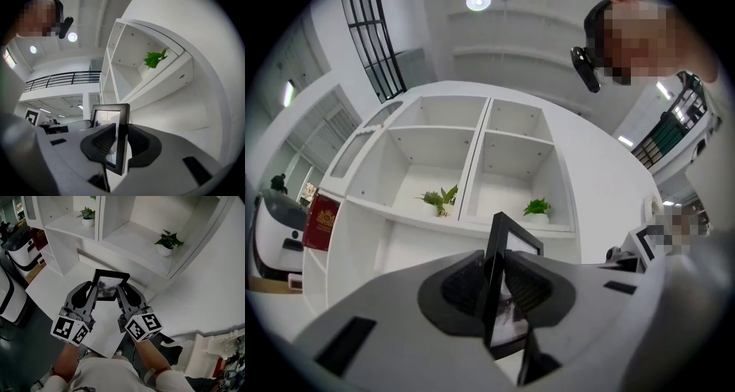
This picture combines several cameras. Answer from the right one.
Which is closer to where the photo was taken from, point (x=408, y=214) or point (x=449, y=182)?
point (x=408, y=214)

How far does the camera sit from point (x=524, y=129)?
approximately 0.62 metres

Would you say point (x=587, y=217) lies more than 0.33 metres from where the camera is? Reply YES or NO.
YES

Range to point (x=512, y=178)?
approximately 0.58 metres

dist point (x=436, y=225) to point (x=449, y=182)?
approximately 0.31 metres

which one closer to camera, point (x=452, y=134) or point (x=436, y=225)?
point (x=436, y=225)

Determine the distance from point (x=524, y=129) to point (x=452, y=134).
approximately 0.45 metres

